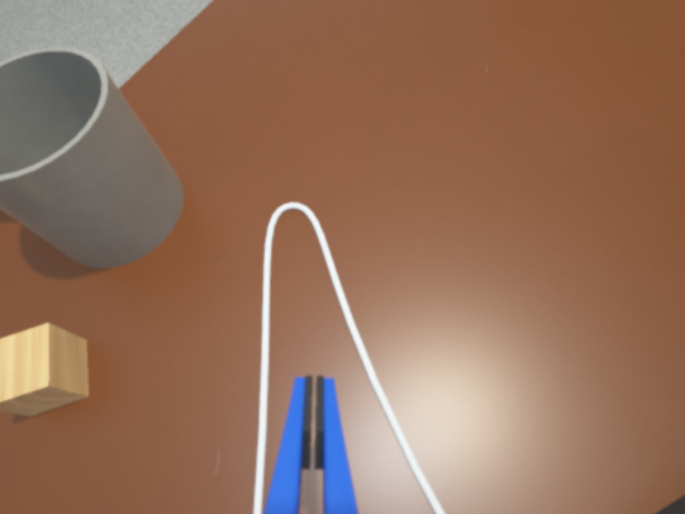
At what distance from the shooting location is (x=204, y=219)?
26.6 centimetres

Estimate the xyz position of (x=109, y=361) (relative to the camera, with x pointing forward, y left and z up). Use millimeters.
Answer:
(231, 125, -56)

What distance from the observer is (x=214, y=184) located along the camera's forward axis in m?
0.28

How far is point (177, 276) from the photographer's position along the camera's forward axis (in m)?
0.25

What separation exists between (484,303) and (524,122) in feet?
0.41

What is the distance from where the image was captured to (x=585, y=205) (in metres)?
0.25

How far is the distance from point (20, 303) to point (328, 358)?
186 millimetres

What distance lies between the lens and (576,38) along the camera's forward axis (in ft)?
1.00

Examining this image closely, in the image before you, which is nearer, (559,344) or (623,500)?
(623,500)

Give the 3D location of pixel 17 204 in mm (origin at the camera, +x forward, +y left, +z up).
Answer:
(193, 149, 24)

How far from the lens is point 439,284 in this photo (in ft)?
0.77

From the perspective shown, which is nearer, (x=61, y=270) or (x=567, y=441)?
(x=567, y=441)

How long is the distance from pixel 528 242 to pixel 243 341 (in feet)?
0.53

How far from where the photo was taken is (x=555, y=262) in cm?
23.6

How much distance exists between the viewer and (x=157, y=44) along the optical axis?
135.1 centimetres

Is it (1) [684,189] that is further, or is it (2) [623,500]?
(1) [684,189]

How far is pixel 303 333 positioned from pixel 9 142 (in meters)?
0.19
